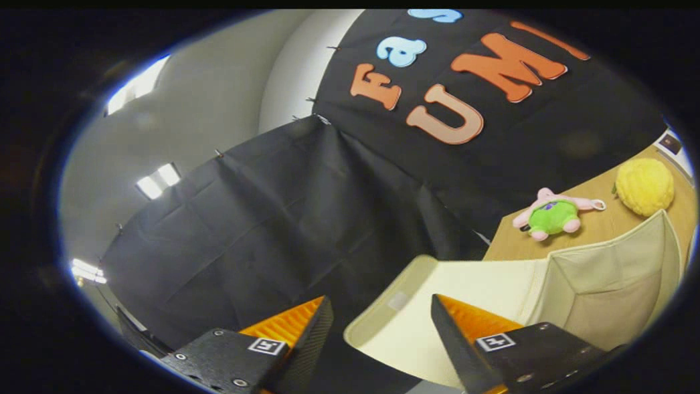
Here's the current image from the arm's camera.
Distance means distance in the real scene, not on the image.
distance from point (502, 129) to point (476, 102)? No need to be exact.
151 millimeters
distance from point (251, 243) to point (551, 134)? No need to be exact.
1191 millimeters
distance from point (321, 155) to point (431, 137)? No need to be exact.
524 millimeters
